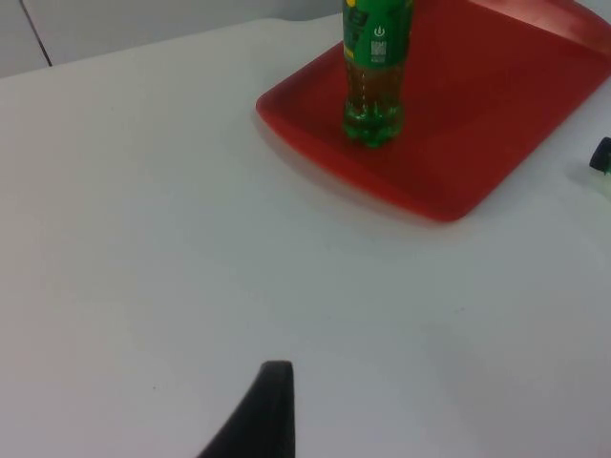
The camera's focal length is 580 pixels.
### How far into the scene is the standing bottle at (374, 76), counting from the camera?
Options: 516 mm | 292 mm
516 mm

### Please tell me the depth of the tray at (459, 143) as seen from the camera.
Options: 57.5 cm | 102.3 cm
57.5 cm

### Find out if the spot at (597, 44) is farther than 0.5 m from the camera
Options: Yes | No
Yes

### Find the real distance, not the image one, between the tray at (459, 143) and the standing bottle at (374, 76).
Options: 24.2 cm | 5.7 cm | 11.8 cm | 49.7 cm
11.8 cm

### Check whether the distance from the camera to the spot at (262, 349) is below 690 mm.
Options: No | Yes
Yes

